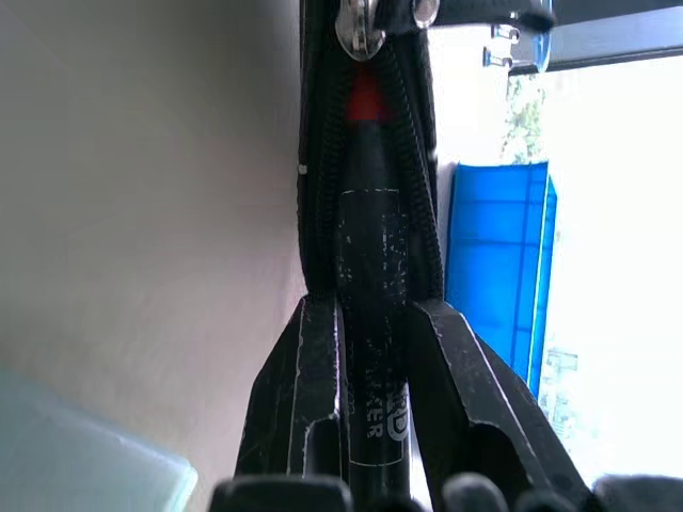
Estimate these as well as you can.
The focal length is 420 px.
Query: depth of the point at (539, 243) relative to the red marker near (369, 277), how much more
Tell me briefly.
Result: That's about 310 millimeters.
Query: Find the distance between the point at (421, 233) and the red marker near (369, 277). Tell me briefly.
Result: 16 millimeters or so.
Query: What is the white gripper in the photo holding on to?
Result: The gripper is black, not white, and it is holding a dark marker with a red part at one end.
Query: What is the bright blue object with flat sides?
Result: It looks like a blue plastic bin or box.
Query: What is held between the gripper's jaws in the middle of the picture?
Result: It is a marker pen.
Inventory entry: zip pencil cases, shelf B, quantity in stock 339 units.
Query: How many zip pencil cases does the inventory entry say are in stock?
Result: The entry says there are 339 units in stock.
